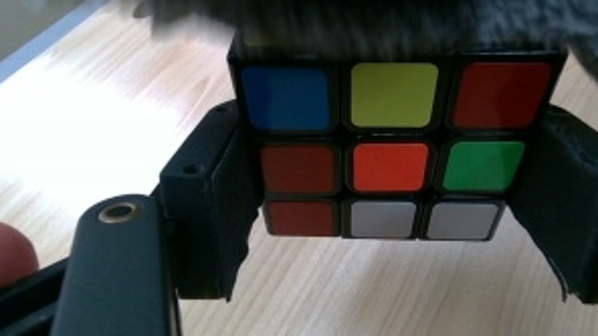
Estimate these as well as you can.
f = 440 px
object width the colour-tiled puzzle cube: 58 millimetres.
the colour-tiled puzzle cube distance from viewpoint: 94 millimetres.
